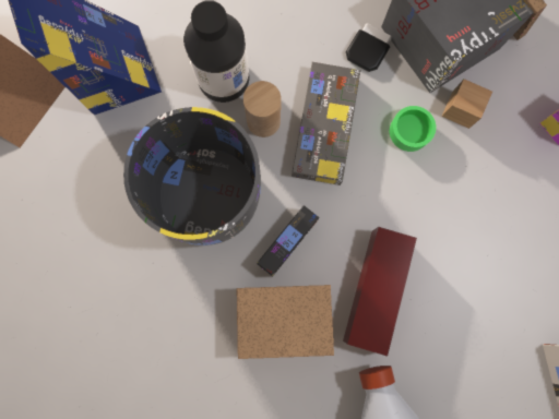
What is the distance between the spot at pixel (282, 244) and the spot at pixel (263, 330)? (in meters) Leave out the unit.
0.081
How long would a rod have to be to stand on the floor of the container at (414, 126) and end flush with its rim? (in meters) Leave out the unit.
0.014
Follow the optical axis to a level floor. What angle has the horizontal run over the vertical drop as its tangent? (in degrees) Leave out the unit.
10
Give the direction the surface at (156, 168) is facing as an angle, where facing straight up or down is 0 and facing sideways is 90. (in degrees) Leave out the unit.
85
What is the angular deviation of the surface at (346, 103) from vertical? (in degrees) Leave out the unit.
90
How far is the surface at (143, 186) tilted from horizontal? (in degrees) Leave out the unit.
88
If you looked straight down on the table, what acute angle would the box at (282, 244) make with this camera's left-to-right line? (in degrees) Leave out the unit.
51
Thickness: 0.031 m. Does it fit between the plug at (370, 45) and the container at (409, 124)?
Yep.
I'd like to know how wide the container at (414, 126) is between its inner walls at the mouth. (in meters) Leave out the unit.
0.036
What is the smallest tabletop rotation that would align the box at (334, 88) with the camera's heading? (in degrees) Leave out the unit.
7
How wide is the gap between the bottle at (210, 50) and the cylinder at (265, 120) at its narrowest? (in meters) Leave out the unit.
0.020
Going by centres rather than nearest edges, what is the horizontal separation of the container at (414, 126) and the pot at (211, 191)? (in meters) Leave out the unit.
0.221
